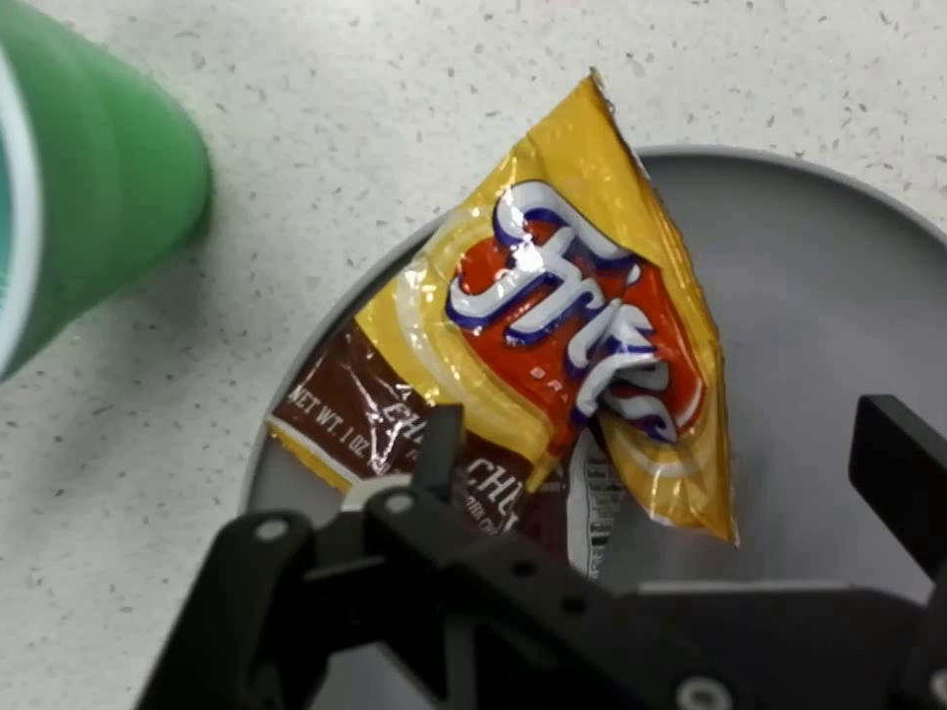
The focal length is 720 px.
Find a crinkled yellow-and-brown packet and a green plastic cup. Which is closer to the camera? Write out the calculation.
Crinkled yellow-and-brown packet: at (538, 323), depth: about 19.2 cm
Green plastic cup: at (50, 185), depth: about 9.5 cm
Comparison: 9.5 < 19.2
Answer: green plastic cup
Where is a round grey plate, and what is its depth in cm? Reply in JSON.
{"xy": [857, 309], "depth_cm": 22.4}
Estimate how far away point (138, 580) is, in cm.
23.1
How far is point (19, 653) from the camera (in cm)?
23.3
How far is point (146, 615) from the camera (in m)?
0.234
